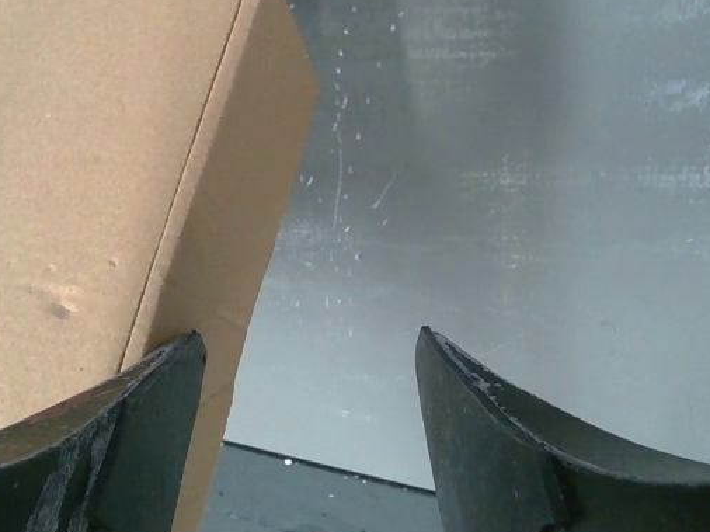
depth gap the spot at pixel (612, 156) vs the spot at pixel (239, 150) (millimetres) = 47
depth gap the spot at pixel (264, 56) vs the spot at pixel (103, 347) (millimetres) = 28
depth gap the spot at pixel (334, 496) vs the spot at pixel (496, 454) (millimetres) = 251
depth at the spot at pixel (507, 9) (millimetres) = 195
